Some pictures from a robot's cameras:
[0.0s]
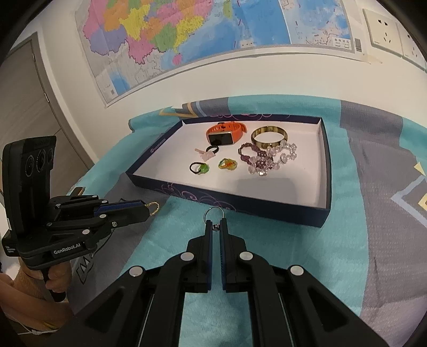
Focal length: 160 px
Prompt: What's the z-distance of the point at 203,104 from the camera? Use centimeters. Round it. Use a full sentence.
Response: The point at 203,104 appears at a camera distance of 38 centimeters.

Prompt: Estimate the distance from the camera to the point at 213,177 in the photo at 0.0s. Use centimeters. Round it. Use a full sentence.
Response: The depth of the point at 213,177 in the photo at 0.0s is 23 centimeters.

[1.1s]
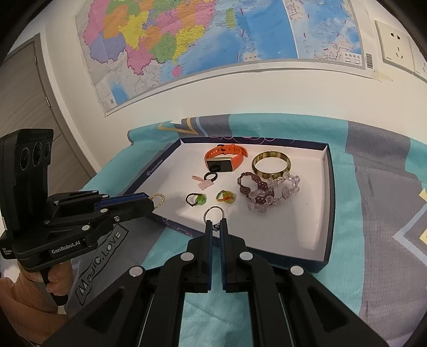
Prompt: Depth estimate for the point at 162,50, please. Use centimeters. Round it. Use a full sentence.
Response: From the viewpoint of this photo, the point at 162,50 is 29 centimeters away.

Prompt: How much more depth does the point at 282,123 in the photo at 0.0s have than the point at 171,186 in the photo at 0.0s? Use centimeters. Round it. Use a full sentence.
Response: The point at 282,123 in the photo at 0.0s is farther from the camera than the point at 171,186 in the photo at 0.0s by 5 centimeters.

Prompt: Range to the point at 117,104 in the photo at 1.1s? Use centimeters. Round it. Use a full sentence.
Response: The point at 117,104 in the photo at 1.1s lies at roughly 51 centimeters from the camera.

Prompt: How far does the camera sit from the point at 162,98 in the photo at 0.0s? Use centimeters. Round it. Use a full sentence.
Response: The range from the camera to the point at 162,98 in the photo at 0.0s is 44 centimeters.

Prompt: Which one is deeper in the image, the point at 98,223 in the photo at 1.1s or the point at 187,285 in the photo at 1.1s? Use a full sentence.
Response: Of the two, the point at 187,285 in the photo at 1.1s and the point at 98,223 in the photo at 1.1s, the farther is the point at 98,223 in the photo at 1.1s.

